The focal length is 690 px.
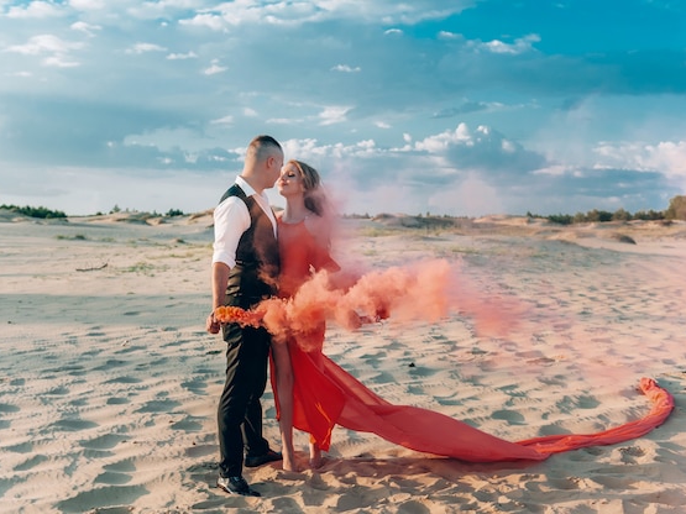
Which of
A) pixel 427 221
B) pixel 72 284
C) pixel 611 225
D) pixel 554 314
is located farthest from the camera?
pixel 611 225

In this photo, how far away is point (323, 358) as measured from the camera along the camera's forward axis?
440 centimetres

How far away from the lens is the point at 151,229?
101 feet

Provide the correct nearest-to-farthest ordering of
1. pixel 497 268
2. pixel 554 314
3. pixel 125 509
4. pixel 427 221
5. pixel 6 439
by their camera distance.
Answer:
pixel 125 509 < pixel 6 439 < pixel 554 314 < pixel 497 268 < pixel 427 221

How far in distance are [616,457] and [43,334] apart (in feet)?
22.1

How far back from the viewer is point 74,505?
12.9 feet

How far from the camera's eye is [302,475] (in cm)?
436

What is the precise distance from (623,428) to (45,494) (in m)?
3.95

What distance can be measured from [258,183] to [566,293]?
10199 mm

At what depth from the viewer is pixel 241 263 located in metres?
4.04

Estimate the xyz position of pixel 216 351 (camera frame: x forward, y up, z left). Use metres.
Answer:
(7.63, -1.04, 1.38)

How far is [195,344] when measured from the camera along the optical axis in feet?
26.3

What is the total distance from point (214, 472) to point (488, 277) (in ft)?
36.5

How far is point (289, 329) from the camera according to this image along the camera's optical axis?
409cm

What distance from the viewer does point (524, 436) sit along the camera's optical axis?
506 cm

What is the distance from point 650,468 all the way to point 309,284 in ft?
8.11

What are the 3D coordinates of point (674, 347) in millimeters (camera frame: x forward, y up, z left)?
(8145, -1077, -3926)

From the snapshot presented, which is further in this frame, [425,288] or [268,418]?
[268,418]

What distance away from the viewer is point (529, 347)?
8.02 metres

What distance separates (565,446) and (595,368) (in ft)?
8.26

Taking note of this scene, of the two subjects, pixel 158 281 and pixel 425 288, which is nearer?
pixel 425 288

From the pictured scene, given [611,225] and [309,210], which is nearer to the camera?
[309,210]

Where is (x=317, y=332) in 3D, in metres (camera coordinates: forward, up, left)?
(4.23, -0.46, 0.16)
